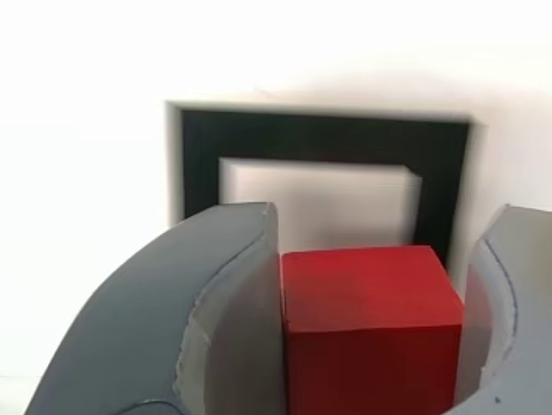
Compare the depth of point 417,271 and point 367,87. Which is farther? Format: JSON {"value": "point 367,87"}
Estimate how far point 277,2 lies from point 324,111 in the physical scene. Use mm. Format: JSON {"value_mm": 35}
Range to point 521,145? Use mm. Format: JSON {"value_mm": 197}
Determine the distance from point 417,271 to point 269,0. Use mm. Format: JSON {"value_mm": 94}
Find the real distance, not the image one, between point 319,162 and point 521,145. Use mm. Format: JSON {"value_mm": 65}
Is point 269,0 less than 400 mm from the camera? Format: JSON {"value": true}
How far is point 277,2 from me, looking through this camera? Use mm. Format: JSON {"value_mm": 187}
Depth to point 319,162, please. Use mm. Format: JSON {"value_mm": 202}
